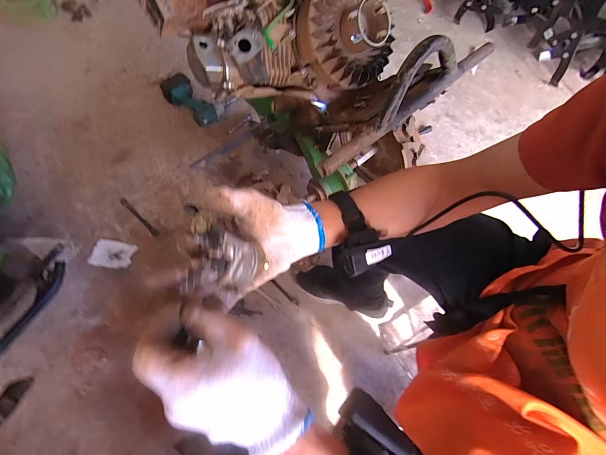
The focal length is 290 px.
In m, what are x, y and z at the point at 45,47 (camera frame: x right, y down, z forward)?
(-1.262, -0.879, 1.437)

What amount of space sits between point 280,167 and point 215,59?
675 mm

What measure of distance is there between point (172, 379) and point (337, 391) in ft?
2.14

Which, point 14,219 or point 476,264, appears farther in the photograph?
point 14,219

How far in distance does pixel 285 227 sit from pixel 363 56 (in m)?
0.36

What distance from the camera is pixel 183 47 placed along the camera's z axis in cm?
135.2

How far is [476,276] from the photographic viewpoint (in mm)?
489

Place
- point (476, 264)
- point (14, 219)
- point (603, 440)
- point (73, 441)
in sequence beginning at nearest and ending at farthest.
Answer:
1. point (603, 440)
2. point (476, 264)
3. point (73, 441)
4. point (14, 219)

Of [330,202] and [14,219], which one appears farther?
[14,219]

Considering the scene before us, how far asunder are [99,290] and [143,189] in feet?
1.20

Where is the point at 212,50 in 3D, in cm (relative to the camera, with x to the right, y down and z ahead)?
(-14.1, -27.5, 45.6)

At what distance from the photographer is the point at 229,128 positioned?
122.7cm

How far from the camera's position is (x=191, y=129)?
118.3 cm

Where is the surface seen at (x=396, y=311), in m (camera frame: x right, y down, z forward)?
(0.276, 0.248, 0.865)

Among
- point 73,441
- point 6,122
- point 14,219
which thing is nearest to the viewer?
point 73,441

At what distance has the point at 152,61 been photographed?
1398 mm

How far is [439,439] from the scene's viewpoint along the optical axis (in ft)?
1.32

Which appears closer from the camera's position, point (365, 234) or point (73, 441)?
point (365, 234)

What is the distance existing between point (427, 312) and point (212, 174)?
2.793 ft

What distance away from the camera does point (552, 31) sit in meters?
1.30

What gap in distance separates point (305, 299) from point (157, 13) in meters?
0.72

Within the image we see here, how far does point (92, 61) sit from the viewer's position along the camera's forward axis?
133.7 cm

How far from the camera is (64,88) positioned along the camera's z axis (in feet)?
4.26
